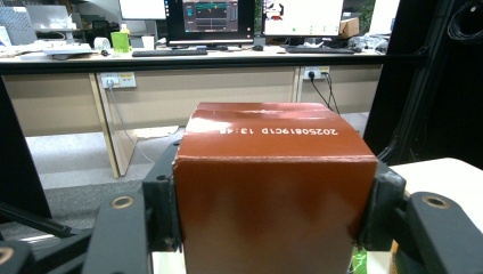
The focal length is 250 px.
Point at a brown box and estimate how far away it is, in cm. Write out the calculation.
Location: (273, 166)
Endpoints: (175, 188), (369, 188)
Size in pixels = 369 - 175 = 194 px
Real size: about 5.7 cm
Distance from the camera = focal length * real size / size in pixels = 250 * 5.7 / 194 = 7.3 cm
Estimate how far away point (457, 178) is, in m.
0.52
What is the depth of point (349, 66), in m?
1.60
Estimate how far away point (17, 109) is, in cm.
129.4
